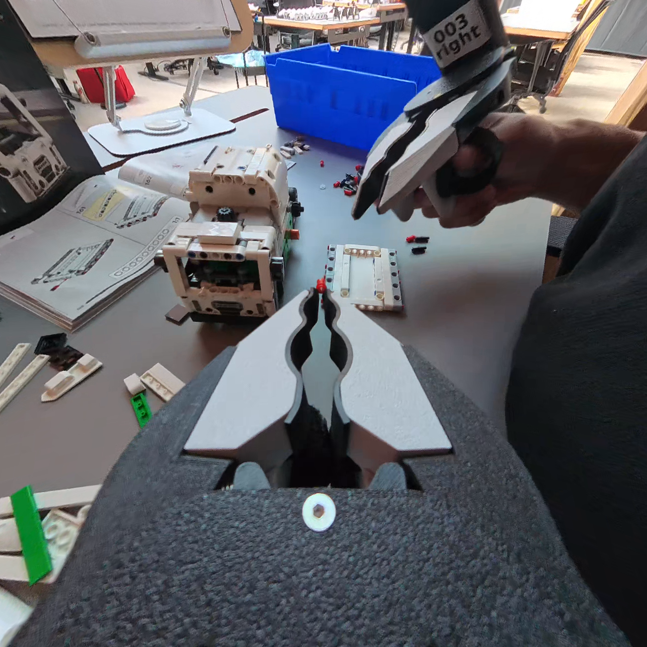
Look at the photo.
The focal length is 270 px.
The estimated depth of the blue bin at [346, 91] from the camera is 42.6cm.
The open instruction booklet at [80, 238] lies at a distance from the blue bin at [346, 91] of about 42.6cm.
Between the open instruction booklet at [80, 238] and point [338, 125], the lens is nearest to the open instruction booklet at [80, 238].
